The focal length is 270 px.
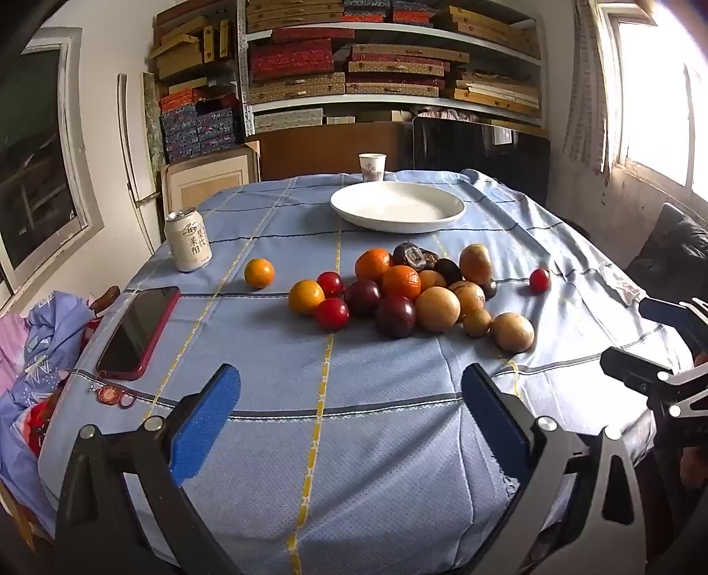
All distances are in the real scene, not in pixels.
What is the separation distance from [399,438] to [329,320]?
0.13 meters

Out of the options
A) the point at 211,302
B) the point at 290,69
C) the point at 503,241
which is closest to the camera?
the point at 211,302

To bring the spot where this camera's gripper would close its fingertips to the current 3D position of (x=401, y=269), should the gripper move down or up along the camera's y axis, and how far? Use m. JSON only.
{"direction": "up", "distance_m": 0.058}

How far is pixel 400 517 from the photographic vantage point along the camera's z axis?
0.363 feet

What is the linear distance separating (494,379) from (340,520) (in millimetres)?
145

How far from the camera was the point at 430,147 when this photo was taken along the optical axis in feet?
4.28

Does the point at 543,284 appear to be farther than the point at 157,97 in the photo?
No

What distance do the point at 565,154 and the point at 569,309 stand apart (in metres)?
1.68

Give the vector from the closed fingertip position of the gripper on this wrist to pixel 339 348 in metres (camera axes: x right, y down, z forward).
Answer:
(-0.010, 0.017, 0.116)

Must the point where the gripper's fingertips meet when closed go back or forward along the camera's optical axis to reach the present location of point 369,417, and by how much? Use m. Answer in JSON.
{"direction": "forward", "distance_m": 0.044}

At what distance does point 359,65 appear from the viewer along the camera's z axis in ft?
3.59

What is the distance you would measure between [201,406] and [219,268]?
346 millimetres

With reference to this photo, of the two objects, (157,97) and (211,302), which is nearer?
(211,302)

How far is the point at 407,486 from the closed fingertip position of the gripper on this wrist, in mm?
85

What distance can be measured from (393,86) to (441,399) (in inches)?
62.72

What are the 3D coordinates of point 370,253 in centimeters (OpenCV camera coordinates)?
(2.3, -4.4, 30.9)

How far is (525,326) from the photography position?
0.701 ft

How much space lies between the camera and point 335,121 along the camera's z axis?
1.34m

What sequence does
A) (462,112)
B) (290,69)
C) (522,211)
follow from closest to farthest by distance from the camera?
1. (522,211)
2. (290,69)
3. (462,112)

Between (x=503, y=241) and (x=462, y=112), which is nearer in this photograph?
(x=503, y=241)

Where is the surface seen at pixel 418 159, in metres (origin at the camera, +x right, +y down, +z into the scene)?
(0.375, -0.732, 1.344)

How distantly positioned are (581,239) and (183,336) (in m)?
0.70

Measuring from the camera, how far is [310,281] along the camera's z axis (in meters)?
0.28

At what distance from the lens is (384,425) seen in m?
0.17

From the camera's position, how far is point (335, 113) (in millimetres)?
1361

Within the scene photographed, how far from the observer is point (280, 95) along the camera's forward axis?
117.2cm

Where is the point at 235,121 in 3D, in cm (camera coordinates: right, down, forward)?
(-68.6, -101.4, 128.6)
